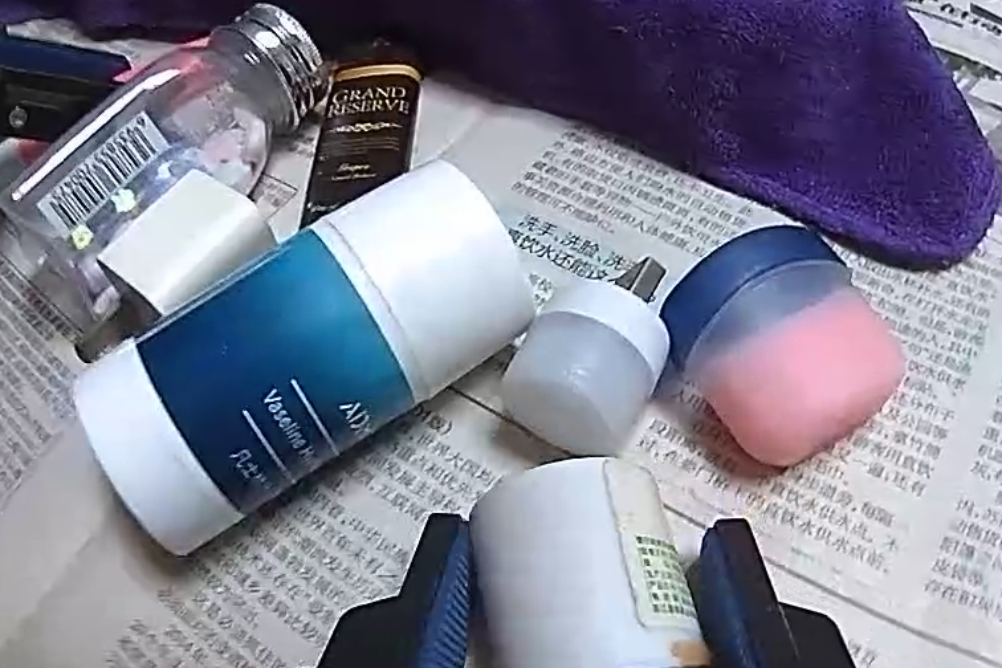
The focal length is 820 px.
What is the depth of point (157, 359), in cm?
11.1
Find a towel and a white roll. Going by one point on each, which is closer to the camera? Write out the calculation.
Towel: at (745, 37), depth ≈ 15.6 cm
White roll: at (590, 618), depth ≈ 9.4 cm
Comparison: 9.4 < 15.6
Closer: white roll
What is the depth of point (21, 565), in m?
0.126
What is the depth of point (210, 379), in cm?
11.0
